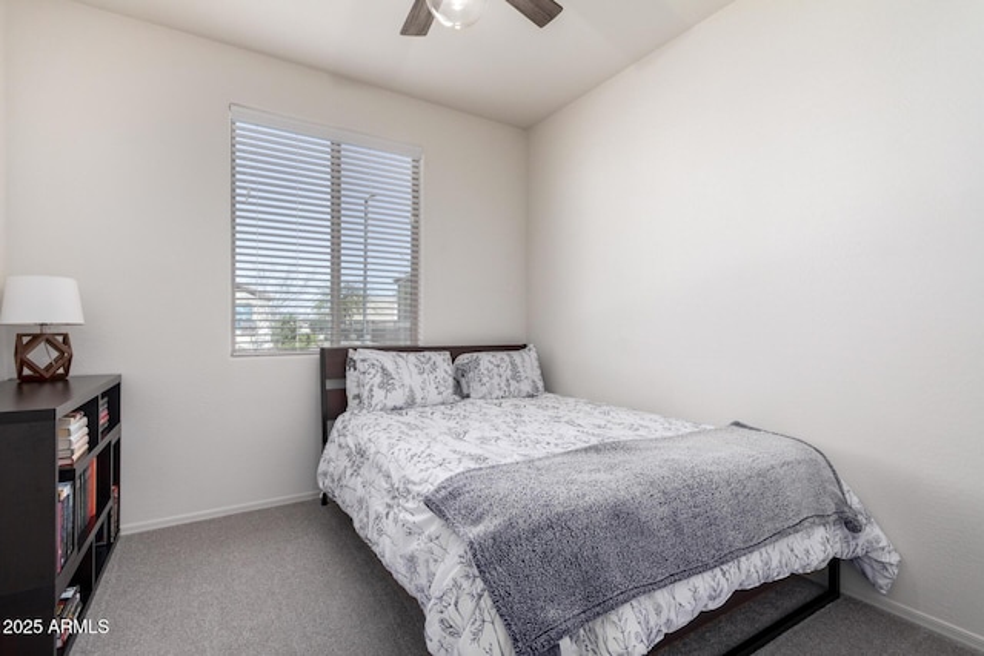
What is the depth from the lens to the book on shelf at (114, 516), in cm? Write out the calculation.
Edge pixels: (115, 485), (115, 540)
Physical size across the view ~ 27.9 cm
Size in the image = 540 - 485 = 55 px
Focal length ~ 480 px
Distance = focal length * physical size / size in the image = 480 * 27.9 / 55 = 243.5 cm
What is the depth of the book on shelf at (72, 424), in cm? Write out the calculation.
Edge pixels: (58, 432), (87, 416)
Physical size across the view ~ 11.8 cm
Size in the image = sqrt((87 - 58)**2 + (432 - 416)**2) = 33 px
Distance = focal length * physical size / size in the image = 480 * 11.8 / 33 = 171.6 cm
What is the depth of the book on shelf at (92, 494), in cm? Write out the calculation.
Edge pixels: (92, 458), (91, 519)
Physical size across the view ~ 25.8 cm
Size in the image = sqrt((92 - 91)**2 + (519 - 458)**2) = 61 px
Distance = focal length * physical size / size in the image = 480 * 25.8 / 61 = 203.0 cm
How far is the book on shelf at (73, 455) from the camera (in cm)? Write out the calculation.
Edge pixels: (57, 460), (88, 449)
Physical size across the view ~ 11.4 cm
Size in the image = sqrt((88 - 57)**2 + (460 - 449)**2) = 33 px
Distance = focal length * physical size / size in the image = 480 * 11.4 / 33 = 165.8 cm
